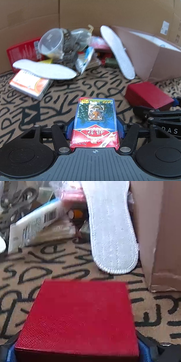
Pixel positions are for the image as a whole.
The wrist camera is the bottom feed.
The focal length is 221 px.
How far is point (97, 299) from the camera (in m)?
0.137
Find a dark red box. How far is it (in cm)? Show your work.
Pixel: (81, 323)
Endpoints: (20, 332), (136, 336)
Size in pixels = √((136 − 20)² + (336 − 332)²) = 116 px
Real size ≈ 6.2 cm
Distance from the camera = focal length × real size / size in pixels = 221 × 6.2 / 116 = 11.8 cm
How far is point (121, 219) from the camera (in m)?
0.268
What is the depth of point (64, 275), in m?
0.252
